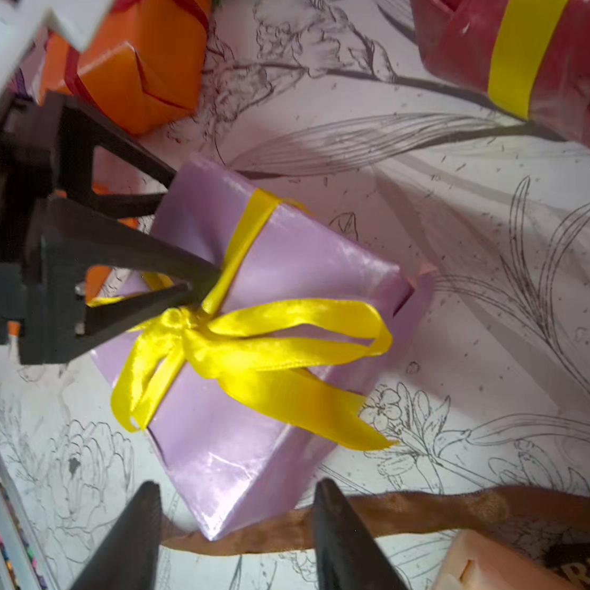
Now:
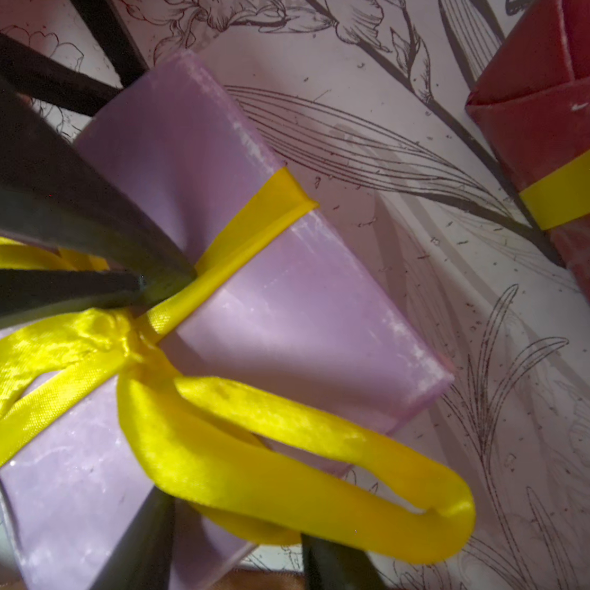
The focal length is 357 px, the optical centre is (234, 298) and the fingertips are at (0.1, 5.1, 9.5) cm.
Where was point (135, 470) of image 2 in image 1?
[215, 398]
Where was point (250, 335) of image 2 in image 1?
[259, 292]
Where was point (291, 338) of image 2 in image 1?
[282, 284]
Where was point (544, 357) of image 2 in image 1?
[583, 226]
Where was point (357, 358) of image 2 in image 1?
[324, 280]
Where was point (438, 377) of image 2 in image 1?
[384, 271]
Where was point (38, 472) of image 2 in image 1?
[168, 418]
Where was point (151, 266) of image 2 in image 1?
[190, 273]
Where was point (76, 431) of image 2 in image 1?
[182, 388]
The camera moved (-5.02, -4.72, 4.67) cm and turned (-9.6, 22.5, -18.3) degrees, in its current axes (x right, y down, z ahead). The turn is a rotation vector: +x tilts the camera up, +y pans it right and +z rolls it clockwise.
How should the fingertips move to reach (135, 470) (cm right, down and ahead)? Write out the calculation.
Match in image 1: (215, 398)
Lens distortion: small
Corrected for the turn = (215, 398) rotated by (9.6, -22.5, 18.3) degrees = (44, 308)
Shift in y = 308 - 470 = -162 px
Pixels from centre = 308 - 298 = 10 px
Depth = (focal length · move down - pixels from centre · move ahead) / shift = (357 · (-4.72) - 10 · 4.67) / (-162) = (-1685.04 - 46.7) / (-162) = -1731.74 / (-162) = 10.7 cm
Right of the camera ≈ -3.0 cm
Down from the camera ≈ 4.8 cm
From the fingertips = (right, down, depth) - fingertips = (-3.0, 4.8, 10.7) - (0.1, 5.1, 9.5) = (-3.1, -0.3, 1.2) cm
Would closing now pinch that exact spot? maybe
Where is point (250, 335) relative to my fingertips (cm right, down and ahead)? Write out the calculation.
Match in image 1: (259, 292)
Lens distortion: small
Corrected for the turn = (259, 292) rotated by (9.6, -22.5, 18.3) degrees = (127, 215)
Shift in x = 127 - 250 = -123 px
Pixels from centre = 127 - 234 = -107 px
Depth = (focal length · move right - pixels from centre · move ahead) / shift = (357 · (-5.02) - (-107) · 4.67) / (-123) = (-1792.14 - (-499.69)) / (-123) = -1292.45 / (-123) = 10.5 cm
Right of the camera = (x - centre x) · depth / focal length = (250 - 234) · 10.5 / 357 = 0.5 cm
Down from the camera = (y - centre y) · depth / focal length = (335 - 298) · 10.5 / 357 = 1.1 cm
From the fingertips = (right, down, depth) - fingertips = (0.5, 1.1, 10.5) - (0.1, 5.1, 9.5) = (0.4, -4.0, 1.0) cm
Would closing now pinch that exact spot? no
